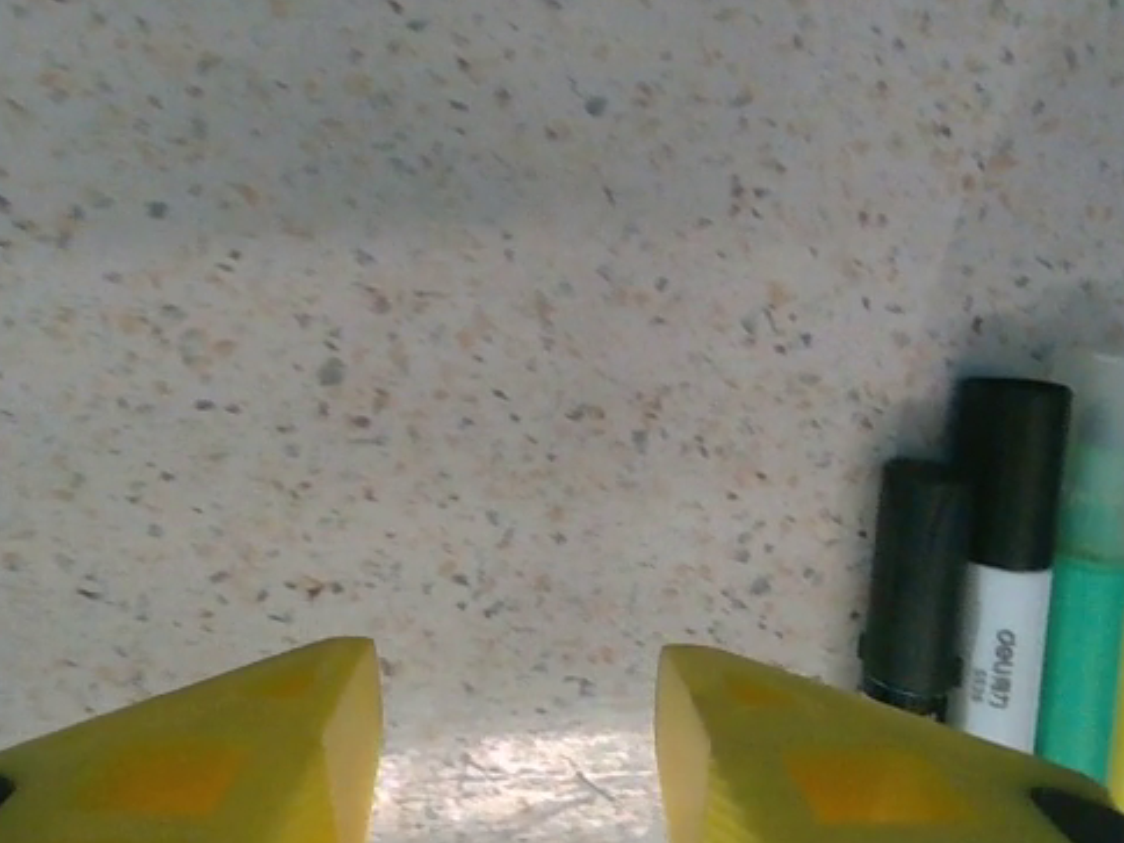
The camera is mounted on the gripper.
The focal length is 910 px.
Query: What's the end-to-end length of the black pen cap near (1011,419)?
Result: 32 millimeters
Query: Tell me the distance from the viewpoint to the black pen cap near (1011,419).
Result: 148 millimeters
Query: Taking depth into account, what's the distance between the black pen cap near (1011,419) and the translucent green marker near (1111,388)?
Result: 19 millimeters
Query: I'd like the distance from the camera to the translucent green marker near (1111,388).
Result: 150 millimeters
